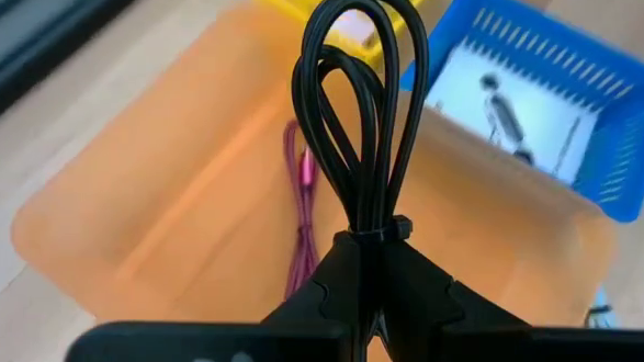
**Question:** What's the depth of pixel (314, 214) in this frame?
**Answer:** I'd say 24.2 cm.

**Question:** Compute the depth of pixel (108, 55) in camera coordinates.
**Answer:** Looks like 27.3 cm.

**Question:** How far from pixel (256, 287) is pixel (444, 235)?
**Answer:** It comes to 13.1 cm.

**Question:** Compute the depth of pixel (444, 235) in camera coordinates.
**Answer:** Depth: 24.3 cm.

